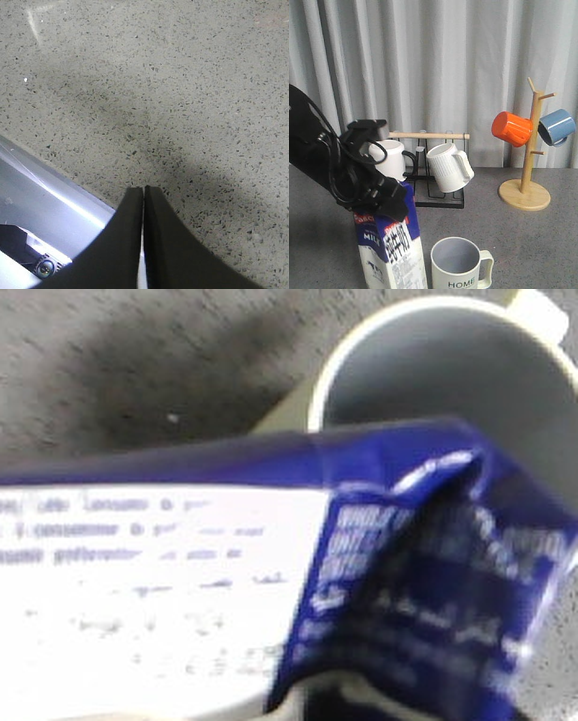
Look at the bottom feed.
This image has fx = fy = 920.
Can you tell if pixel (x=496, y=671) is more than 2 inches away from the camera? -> yep
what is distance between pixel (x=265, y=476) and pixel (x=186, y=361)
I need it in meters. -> Between pixel (x=265, y=476) and pixel (x=186, y=361), the distance is 0.26 meters.
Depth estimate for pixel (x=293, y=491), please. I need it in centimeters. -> Looking through the camera, pixel (x=293, y=491) is about 8 centimeters away.
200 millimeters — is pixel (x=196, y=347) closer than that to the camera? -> nope
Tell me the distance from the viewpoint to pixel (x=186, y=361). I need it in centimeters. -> The distance from the camera to pixel (x=186, y=361) is 33 centimeters.
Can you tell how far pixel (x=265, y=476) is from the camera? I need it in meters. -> From the lens, pixel (x=265, y=476) is about 0.07 meters away.
